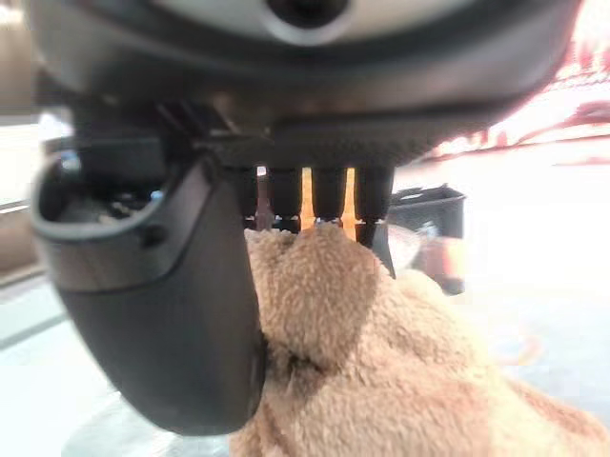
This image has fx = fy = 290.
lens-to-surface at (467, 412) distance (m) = 0.07
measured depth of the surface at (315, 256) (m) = 0.08
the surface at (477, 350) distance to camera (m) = 0.07
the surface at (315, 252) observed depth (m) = 0.08
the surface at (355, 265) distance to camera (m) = 0.08
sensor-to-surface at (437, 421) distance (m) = 0.06
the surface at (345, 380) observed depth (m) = 0.07
